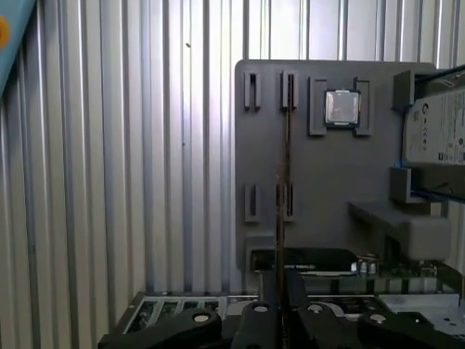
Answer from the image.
camera to the metal CPU socket located at column 342, row 103 distance pls
Report lengths in centimetres. Tell me briefly.
Answer:
Approximately 35.6 centimetres.
Width across the metal CPU socket located at column 342, row 103, please. Report lengths in centimetres. Tell me briefly.
Answer:
Probably around 3.4 centimetres.
